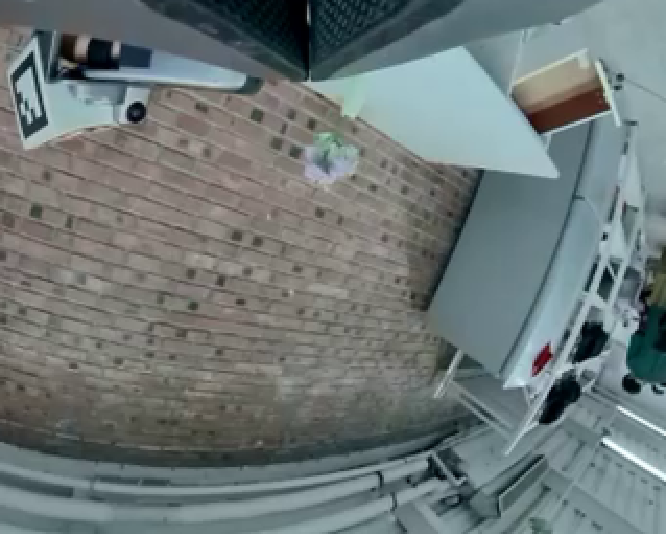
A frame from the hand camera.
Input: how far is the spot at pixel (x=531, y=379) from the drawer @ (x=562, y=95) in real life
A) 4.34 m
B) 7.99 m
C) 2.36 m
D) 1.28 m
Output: D
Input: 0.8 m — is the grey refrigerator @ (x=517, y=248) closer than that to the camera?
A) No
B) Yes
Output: A
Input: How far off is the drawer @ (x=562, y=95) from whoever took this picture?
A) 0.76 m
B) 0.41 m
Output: A
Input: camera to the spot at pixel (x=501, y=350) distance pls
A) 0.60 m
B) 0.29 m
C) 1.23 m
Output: C
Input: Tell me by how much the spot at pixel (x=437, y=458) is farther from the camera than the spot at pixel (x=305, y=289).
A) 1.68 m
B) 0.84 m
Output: B
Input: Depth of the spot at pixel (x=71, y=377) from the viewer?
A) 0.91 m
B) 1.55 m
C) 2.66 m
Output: A
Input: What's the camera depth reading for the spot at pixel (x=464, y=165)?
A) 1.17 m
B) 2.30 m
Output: A
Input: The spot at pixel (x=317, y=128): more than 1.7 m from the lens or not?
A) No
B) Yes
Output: A
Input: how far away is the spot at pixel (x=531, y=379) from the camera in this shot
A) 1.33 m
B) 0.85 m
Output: A
